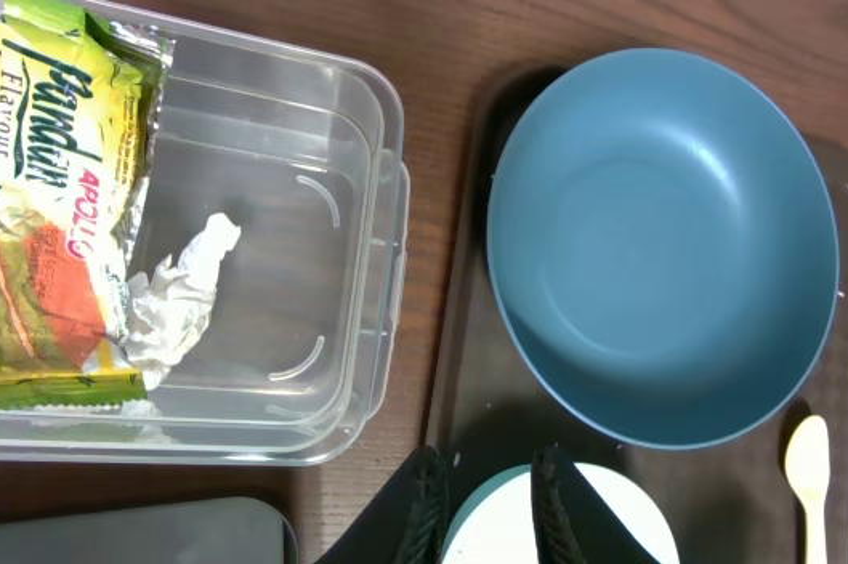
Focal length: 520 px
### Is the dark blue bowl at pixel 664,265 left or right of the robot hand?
Right

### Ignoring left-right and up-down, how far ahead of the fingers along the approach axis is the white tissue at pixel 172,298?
11.5 centimetres

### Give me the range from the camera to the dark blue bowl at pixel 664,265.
31.3 centimetres

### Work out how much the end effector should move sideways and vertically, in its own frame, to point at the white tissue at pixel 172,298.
Left: 12.6 centimetres and down: 2.3 centimetres

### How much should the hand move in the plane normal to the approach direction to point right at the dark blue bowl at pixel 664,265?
Right: 10.9 centimetres and down: 5.2 centimetres

